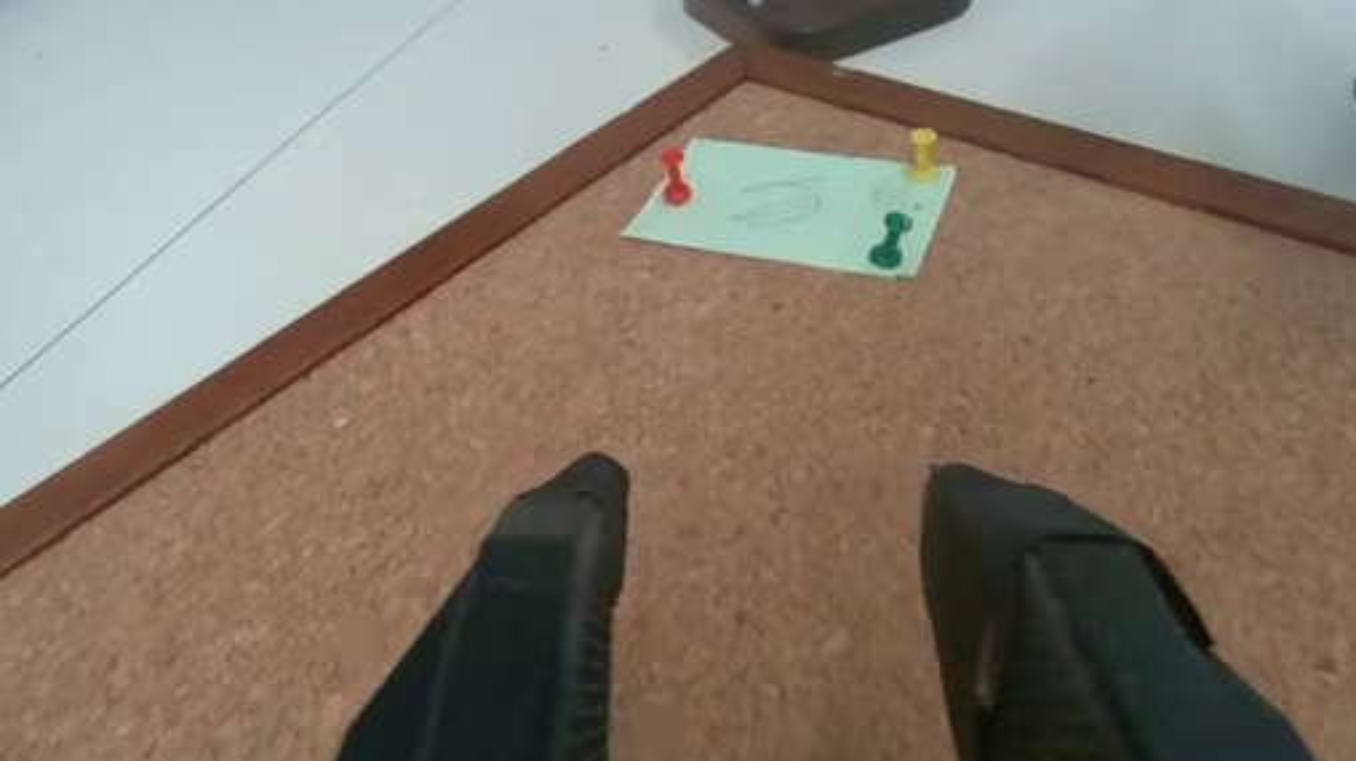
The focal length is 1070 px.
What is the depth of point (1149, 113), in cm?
30.3
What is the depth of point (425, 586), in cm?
19.6
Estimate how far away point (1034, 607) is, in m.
0.077
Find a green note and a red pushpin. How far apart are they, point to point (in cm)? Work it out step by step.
Green note: at (788, 206), depth ≈ 27.4 cm
Red pushpin: at (673, 177), depth ≈ 27.8 cm
Difference across the image ≈ 3.1 cm
Depth difference = 27.8 - 27.4 = 0.4 cm
Total distance = √(difference across the image² + depth difference²) = √(3.1² + 0.4²) = 3.1 cm
